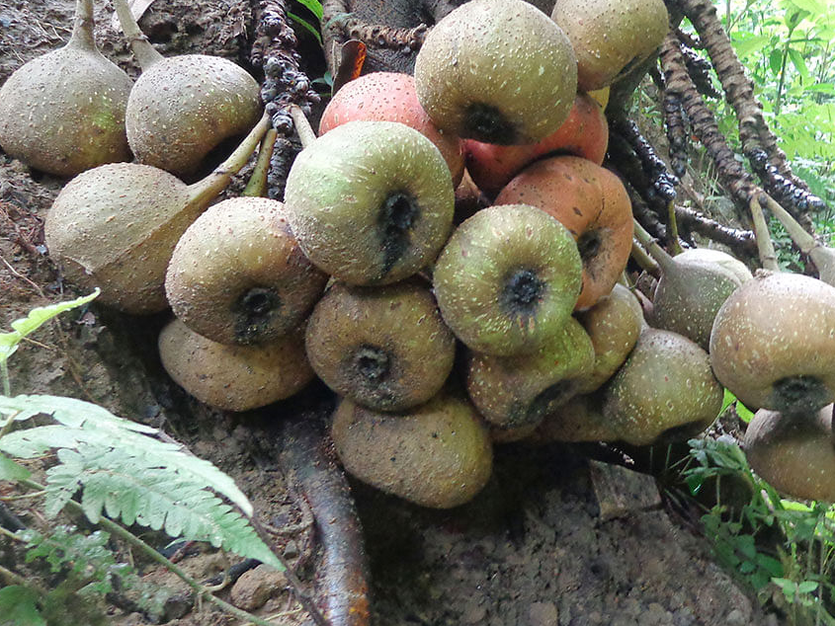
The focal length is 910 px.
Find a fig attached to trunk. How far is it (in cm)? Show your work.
Pixel: (132, 226)
Edges: (63, 269), (265, 131)
Size in the image = sqrt((265 - 63)^2 + (269 - 131)^2) = 245 px
Physical size ≈ 8.6 cm
Distance = focal length * physical size / size in the image = 910 * 8.6 / 245 = 31.9 cm
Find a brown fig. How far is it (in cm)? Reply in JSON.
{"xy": [496, 66], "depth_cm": 28.5}
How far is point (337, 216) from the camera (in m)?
0.274
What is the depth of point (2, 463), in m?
0.238
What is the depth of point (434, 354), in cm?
30.1
